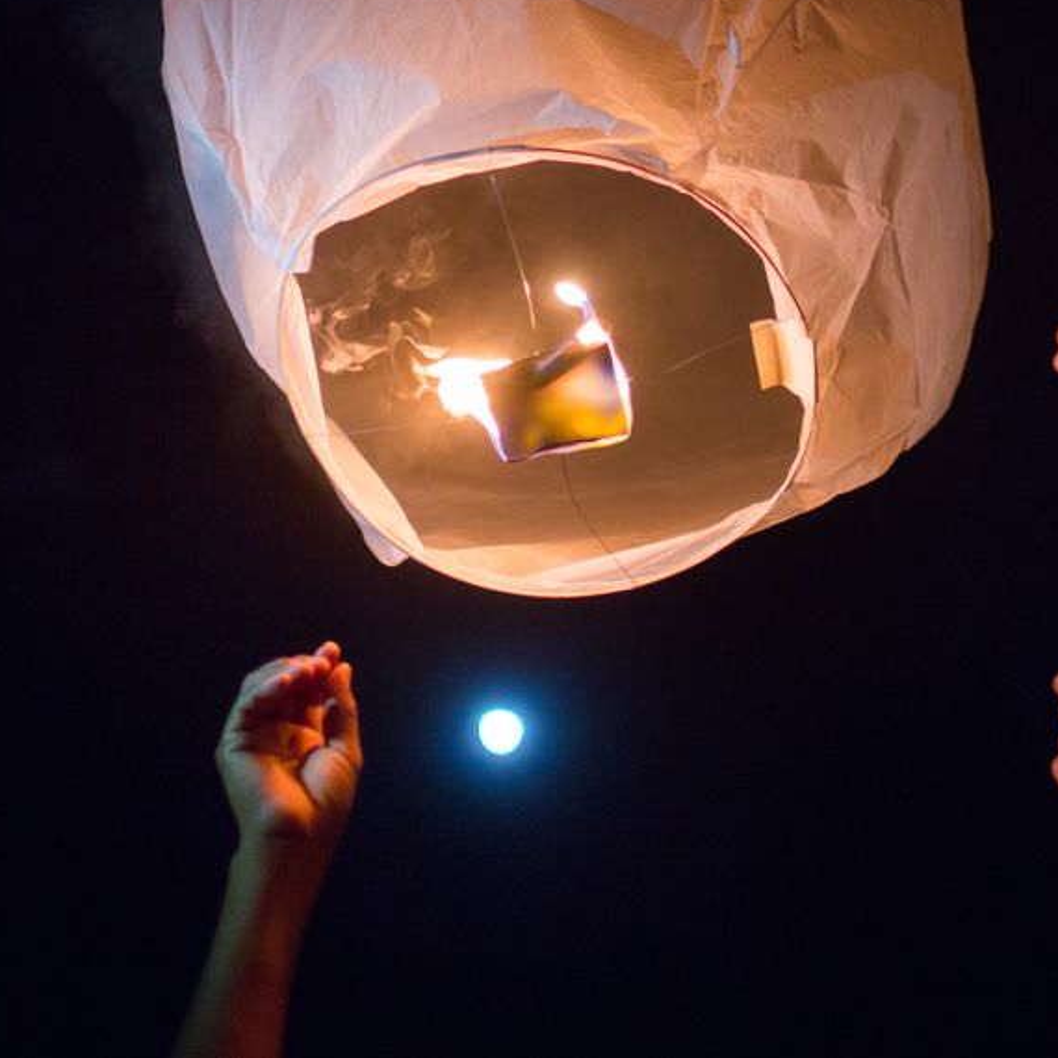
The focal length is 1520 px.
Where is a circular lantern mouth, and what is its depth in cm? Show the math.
Location: (546, 368)
Opposite edges: (283, 309), (810, 427)
Span in pixels = √((810 - 283)² + (427 - 309)²) = 540 px
Physical span ≈ 36.9 cm
Depth = focal length × physical span / span in pixels = 1520 × 36.9 / 540 = 103.9 cm
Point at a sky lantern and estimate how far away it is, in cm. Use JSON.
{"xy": [589, 136], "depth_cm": 92.8}
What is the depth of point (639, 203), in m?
0.994
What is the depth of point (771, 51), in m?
0.934
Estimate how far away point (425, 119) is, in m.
0.929
